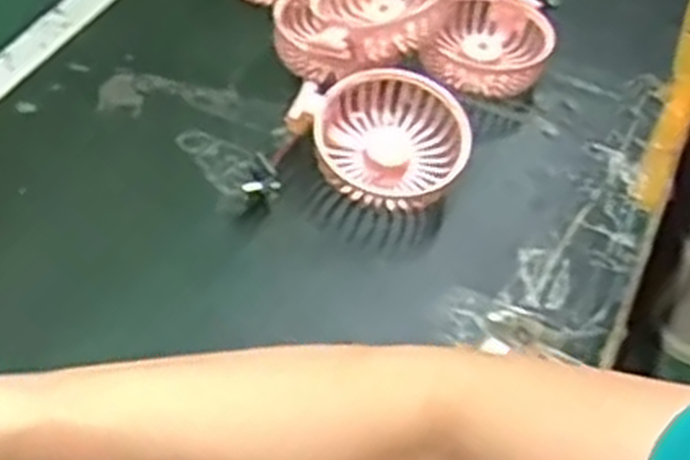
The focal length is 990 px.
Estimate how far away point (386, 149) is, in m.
0.583
